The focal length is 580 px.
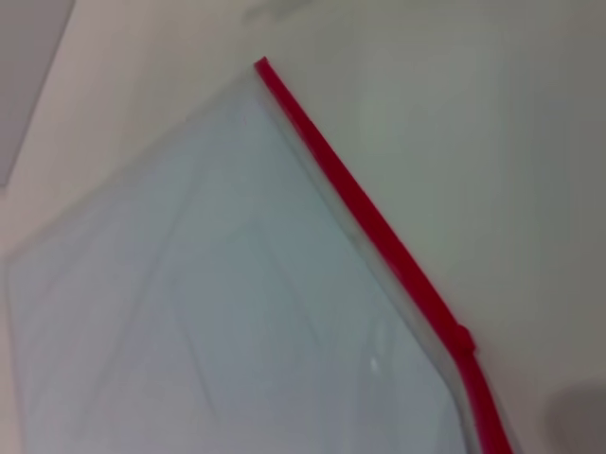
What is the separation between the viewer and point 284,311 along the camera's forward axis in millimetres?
279

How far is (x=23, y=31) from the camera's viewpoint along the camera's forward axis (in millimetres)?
508

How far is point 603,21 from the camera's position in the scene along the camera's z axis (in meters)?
0.254

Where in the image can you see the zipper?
[368, 217]

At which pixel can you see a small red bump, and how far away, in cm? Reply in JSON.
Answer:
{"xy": [461, 338], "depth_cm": 23.0}

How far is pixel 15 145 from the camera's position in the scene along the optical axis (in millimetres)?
483

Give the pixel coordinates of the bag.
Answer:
(207, 313)
